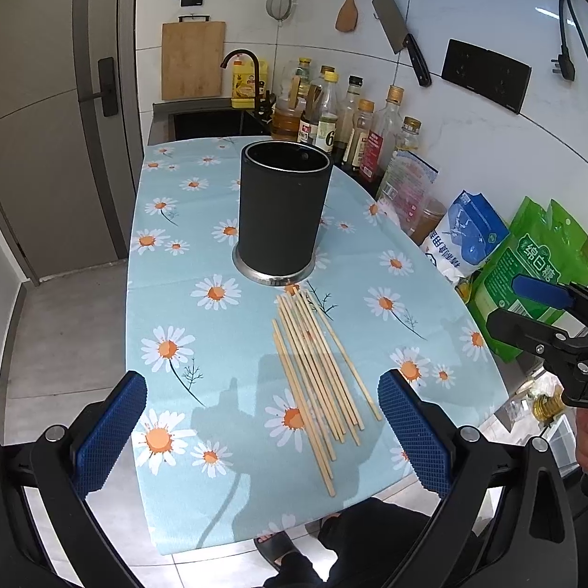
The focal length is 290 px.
Query: narrower than 20 centimetres, the black cylindrical holder? Reply YES or NO.
Result: YES
Query: Depth of the black cylindrical holder from the viewer? Tell me briefly.
Result: It's about 28.1 centimetres away.
